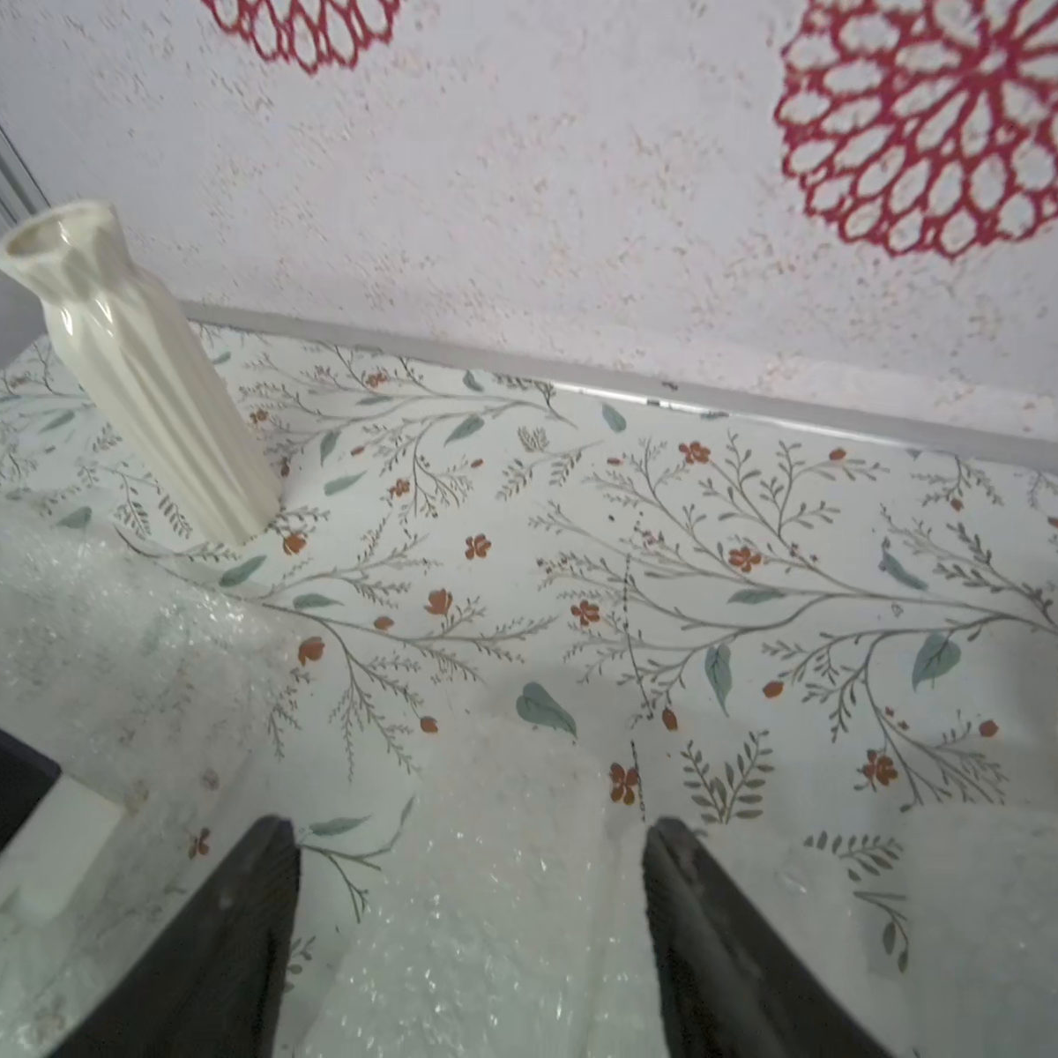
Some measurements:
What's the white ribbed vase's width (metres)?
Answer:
0.057
